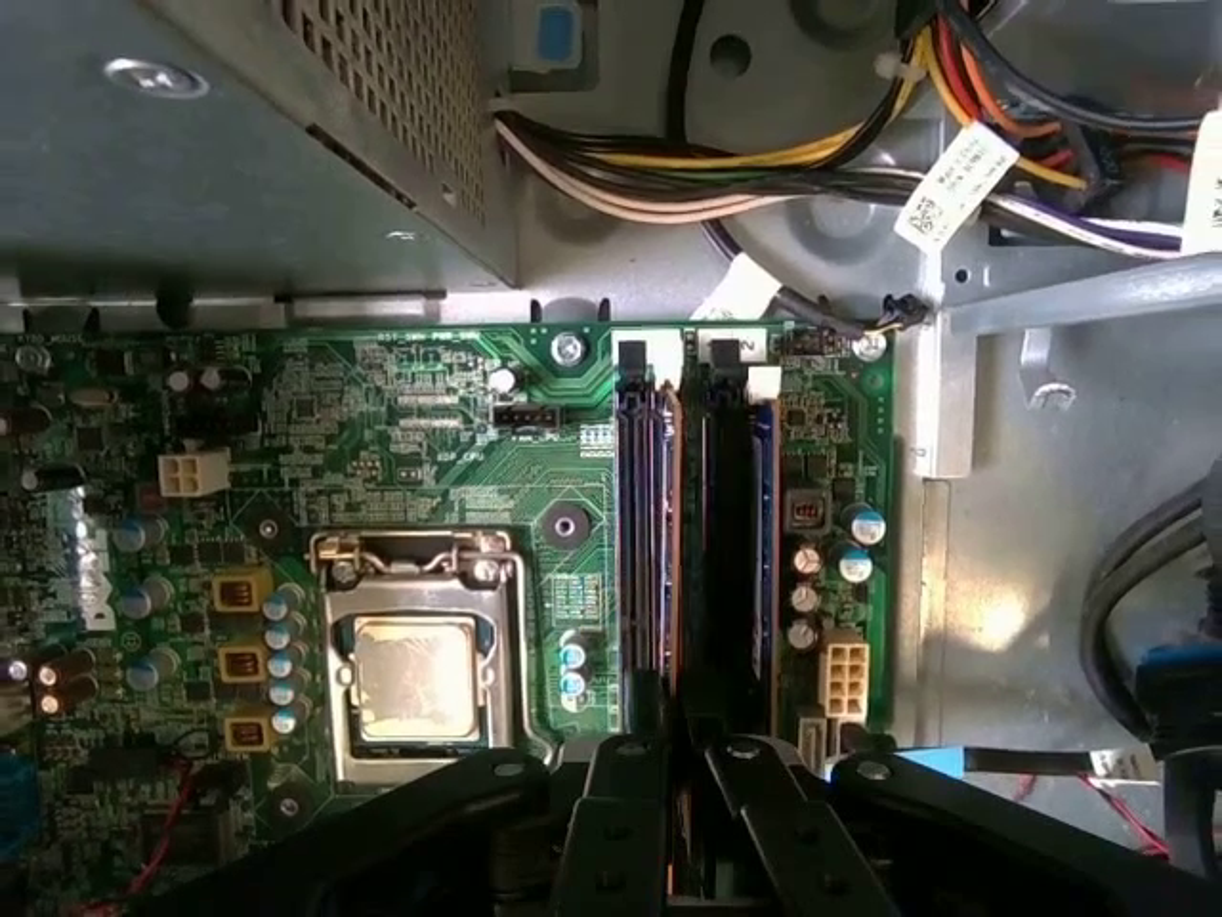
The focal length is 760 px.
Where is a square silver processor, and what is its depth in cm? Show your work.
Pixel: (413, 663)
Edges: (413, 616), (417, 742)
Size in the image = √((417 - 413)² + (742 - 616)²) = 126 px
Physical size ≈ 3.3 cm
Depth = focal length × physical size / size in the image = 760 × 3.3 / 126 = 19.9 cm
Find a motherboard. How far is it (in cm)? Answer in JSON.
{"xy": [316, 564], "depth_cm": 18.7}
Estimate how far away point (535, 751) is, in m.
0.194
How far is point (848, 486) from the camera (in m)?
0.184
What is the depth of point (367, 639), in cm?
18.7
